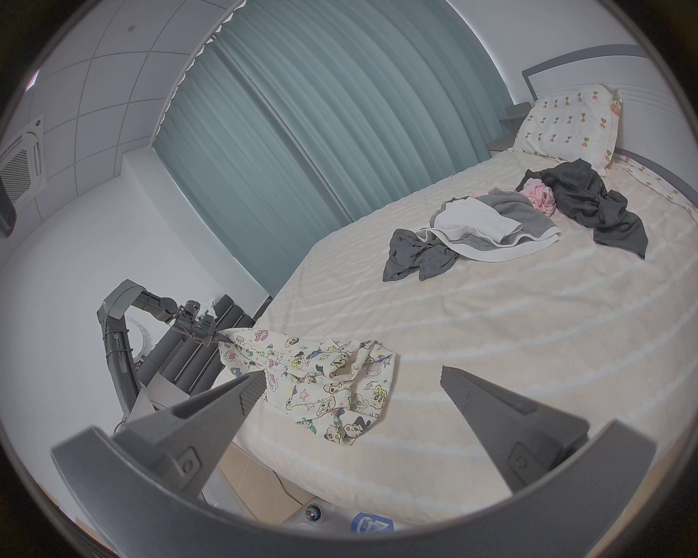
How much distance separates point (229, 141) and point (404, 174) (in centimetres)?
167.8

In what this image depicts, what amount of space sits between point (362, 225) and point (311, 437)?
118.3 cm

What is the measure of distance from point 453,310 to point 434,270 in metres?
0.14

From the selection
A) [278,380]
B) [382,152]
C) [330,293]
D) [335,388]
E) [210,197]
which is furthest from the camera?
[210,197]

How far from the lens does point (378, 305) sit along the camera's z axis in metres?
0.51

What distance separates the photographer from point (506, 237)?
0.36m

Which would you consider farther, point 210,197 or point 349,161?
point 210,197

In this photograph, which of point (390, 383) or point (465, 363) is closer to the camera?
point (465, 363)

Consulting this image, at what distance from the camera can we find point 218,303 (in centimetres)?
199.0

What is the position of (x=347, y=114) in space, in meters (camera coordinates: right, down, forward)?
(-0.013, -1.254, 1.144)

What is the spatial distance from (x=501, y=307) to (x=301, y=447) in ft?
1.54

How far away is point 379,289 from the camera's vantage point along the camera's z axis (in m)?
0.57

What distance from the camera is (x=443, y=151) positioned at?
1167mm

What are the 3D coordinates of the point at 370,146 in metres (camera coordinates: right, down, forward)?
(0.170, -1.030, 1.273)

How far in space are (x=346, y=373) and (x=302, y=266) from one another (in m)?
1.06

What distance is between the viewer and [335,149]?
1333mm

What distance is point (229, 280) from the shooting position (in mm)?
2165

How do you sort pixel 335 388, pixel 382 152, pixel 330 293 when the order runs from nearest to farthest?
pixel 335 388
pixel 330 293
pixel 382 152

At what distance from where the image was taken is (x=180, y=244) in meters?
1.73

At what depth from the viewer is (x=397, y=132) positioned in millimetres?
1160

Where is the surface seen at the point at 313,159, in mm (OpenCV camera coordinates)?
(-300, -1015, 1411)

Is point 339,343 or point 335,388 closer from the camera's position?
point 335,388

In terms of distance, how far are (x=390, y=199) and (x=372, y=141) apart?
19.39 inches
